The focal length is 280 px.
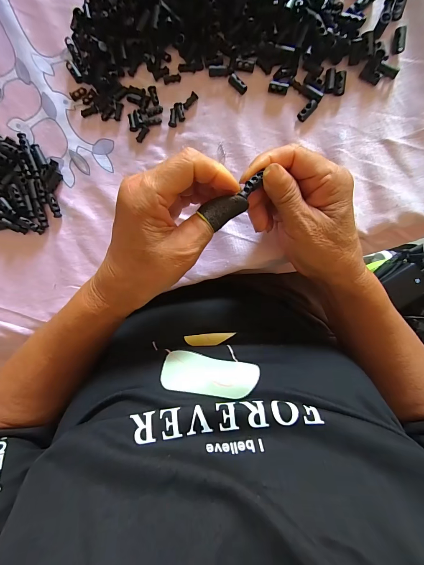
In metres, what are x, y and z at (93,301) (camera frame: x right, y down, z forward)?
(-0.091, 0.015, 0.211)

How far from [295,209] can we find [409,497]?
0.196 m

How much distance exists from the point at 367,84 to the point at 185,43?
0.572ft

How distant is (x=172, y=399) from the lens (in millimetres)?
202

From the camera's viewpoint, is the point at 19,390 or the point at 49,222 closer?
the point at 19,390

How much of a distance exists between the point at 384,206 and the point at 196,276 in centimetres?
19.5

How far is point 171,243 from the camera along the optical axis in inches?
7.59

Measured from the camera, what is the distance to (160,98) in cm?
27.7

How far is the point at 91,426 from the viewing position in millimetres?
191

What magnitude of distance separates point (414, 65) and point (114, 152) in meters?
0.293

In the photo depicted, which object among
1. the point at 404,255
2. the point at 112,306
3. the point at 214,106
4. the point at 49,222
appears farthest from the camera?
the point at 404,255

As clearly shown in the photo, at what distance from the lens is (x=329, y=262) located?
22.3 centimetres

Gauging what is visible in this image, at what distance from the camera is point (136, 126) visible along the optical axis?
0.925 feet

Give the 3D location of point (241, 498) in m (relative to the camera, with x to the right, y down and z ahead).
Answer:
(0.015, 0.115, 0.146)

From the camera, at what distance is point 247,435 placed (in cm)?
18.6

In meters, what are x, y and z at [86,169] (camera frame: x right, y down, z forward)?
(-0.134, -0.120, 0.294)

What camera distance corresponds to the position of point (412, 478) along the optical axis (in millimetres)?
171

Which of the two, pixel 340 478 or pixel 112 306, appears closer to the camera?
pixel 340 478

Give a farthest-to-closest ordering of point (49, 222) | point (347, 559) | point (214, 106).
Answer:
point (49, 222) > point (214, 106) > point (347, 559)

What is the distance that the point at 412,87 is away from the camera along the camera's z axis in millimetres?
250

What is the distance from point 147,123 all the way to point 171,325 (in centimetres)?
20.7

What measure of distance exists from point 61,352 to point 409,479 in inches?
10.45
